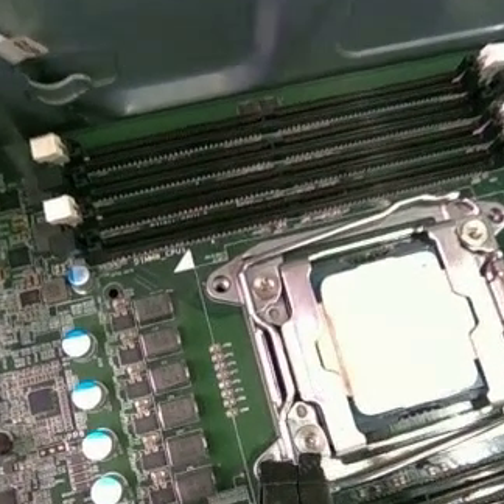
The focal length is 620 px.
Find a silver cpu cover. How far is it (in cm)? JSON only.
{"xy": [383, 318], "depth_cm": 18.4}
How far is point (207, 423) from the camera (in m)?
0.179
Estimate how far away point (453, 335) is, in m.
0.185
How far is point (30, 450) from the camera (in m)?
0.173
